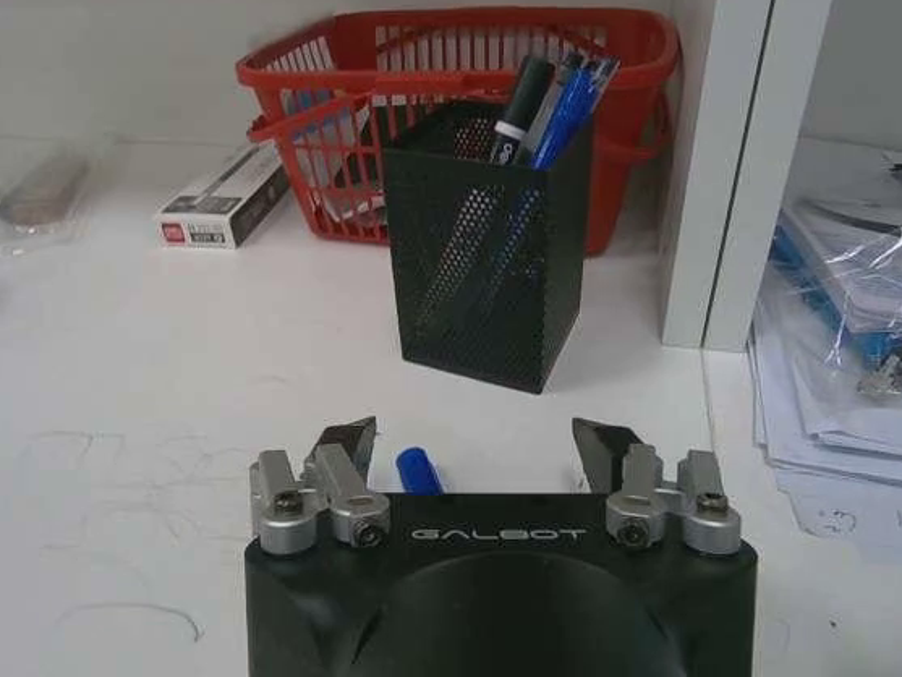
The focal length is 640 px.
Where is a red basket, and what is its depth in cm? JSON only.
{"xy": [353, 78], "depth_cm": 33.0}
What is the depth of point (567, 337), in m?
0.321
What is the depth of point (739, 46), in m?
0.232
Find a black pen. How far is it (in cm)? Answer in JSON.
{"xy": [538, 70], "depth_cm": 27.5}
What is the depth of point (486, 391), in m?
0.293
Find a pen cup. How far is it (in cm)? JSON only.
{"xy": [488, 238], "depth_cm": 25.6}
